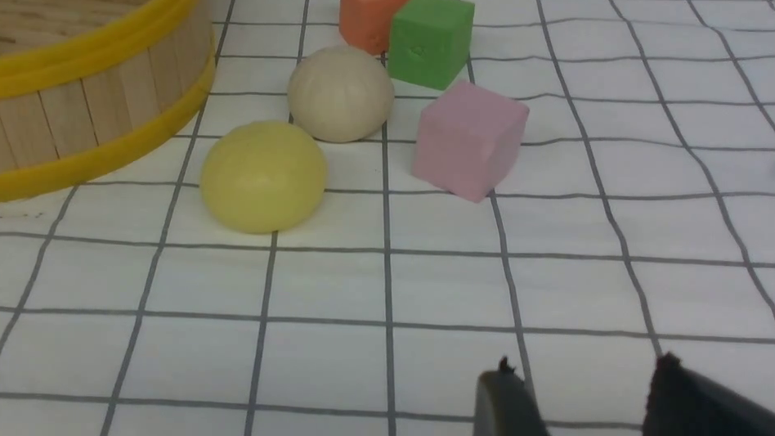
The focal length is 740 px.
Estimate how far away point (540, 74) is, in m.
0.426
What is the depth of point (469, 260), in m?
0.323
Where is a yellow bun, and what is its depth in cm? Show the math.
Pixel: (264, 173)
Endpoints: (201, 177), (326, 177)
Span in the image = 326 − 201 = 125 px
Real span ≈ 5.6 cm
Depth = focal length × real span ÷ span in the image = 740 × 5.6 ÷ 125 = 33.2 cm
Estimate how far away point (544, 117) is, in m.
0.396
